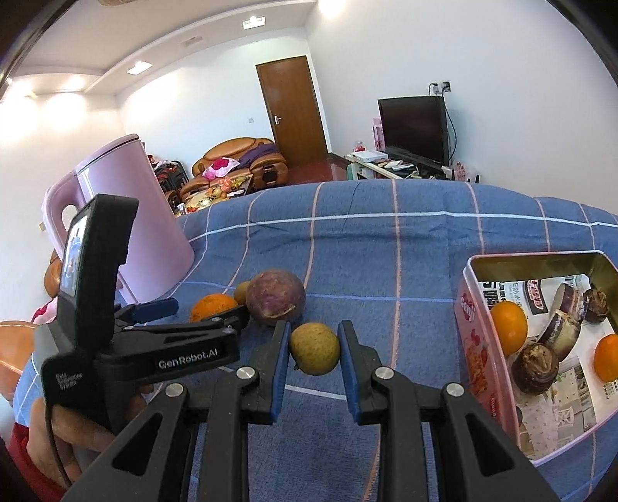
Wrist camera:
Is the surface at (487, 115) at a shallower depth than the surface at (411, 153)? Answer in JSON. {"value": true}
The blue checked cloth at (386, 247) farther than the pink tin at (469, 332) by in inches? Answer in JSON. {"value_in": 3.7}
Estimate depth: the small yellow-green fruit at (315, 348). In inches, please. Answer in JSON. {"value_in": 4.0}
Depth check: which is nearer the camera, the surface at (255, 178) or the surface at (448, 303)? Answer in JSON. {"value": "surface at (448, 303)"}
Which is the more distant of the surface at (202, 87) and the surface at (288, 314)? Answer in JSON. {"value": "surface at (202, 87)"}
